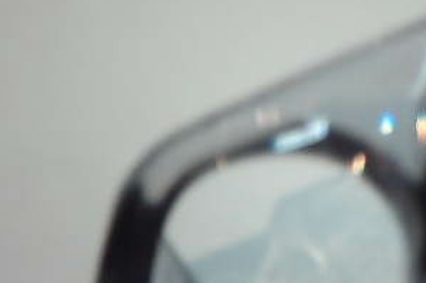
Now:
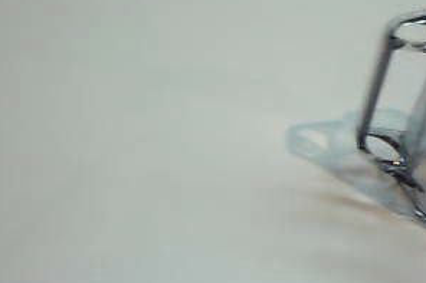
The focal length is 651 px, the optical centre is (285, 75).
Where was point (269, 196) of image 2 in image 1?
out of view
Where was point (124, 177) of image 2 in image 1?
out of view
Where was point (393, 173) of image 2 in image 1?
out of view
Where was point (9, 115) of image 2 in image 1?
out of view
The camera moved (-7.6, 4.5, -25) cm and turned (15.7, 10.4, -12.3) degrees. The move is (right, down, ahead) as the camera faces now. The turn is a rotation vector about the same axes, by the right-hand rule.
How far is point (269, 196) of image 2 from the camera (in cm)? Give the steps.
Same point in image 1: out of view, so can't triangulate
Depth by eye ≈ 32.2 cm
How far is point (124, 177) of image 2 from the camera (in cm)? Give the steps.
Same point in image 1: out of view, so can't triangulate
Depth by eye ≈ 31.0 cm
